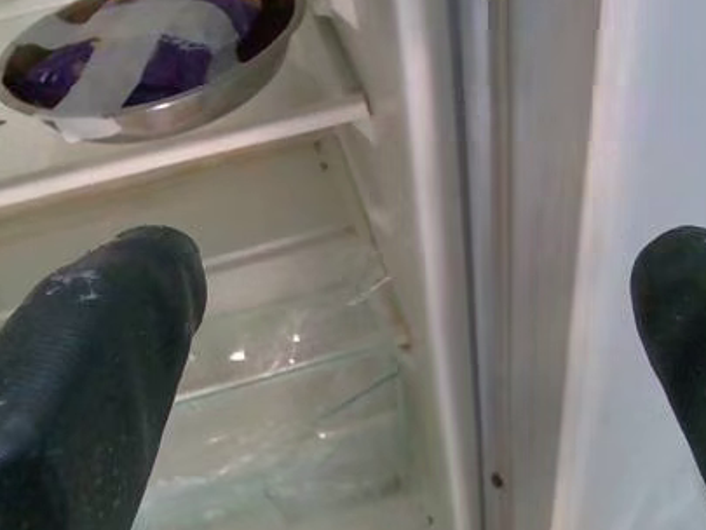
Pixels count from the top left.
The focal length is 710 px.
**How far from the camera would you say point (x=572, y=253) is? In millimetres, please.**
238 mm

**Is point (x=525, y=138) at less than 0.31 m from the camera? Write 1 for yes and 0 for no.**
1

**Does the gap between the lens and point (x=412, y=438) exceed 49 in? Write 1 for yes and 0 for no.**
0

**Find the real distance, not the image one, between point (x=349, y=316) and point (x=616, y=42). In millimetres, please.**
317 mm

